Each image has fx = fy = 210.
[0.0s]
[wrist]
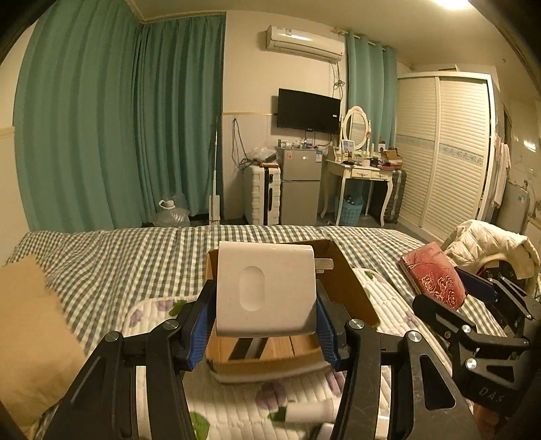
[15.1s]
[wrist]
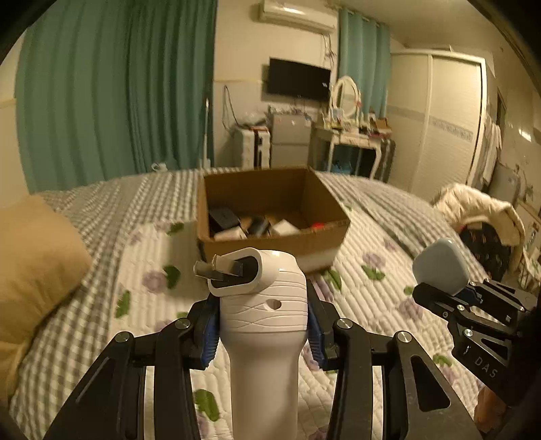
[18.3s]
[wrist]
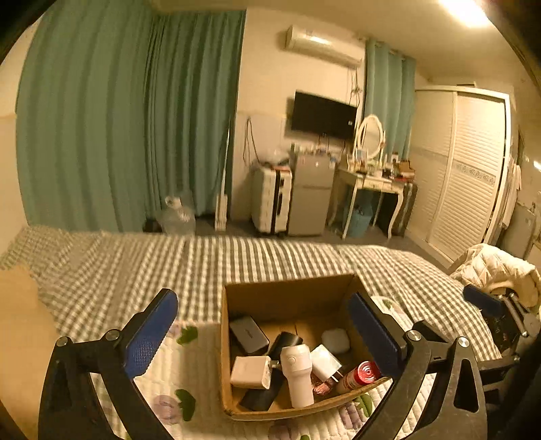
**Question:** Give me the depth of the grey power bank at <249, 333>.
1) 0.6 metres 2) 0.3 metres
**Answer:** 2

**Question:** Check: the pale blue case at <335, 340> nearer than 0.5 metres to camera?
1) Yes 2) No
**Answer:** 1

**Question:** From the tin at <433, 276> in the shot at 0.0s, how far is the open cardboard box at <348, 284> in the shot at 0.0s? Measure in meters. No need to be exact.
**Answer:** 0.2 metres

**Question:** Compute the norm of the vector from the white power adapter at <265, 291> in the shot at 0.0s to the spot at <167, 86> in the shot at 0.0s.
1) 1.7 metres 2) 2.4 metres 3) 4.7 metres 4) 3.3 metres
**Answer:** 2

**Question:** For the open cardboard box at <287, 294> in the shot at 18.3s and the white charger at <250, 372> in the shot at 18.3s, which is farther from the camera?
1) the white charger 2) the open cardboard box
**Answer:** 2

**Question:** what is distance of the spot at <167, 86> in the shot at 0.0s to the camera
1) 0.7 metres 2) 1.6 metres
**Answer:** 2

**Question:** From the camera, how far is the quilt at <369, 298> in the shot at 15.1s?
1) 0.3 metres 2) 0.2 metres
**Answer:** 1

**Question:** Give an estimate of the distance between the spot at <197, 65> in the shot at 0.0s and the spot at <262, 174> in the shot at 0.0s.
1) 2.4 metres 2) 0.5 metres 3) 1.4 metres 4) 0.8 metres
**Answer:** 3

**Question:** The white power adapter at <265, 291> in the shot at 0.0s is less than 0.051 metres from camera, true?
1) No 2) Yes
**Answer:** 1

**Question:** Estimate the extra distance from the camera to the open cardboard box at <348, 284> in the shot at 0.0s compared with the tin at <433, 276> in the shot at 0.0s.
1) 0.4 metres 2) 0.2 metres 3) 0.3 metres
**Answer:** 2

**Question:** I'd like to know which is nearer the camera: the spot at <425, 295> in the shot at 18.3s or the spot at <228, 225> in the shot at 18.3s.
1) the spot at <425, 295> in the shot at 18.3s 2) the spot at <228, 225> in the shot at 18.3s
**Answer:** 1

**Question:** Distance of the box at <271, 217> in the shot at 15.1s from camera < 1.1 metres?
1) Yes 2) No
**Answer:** 1

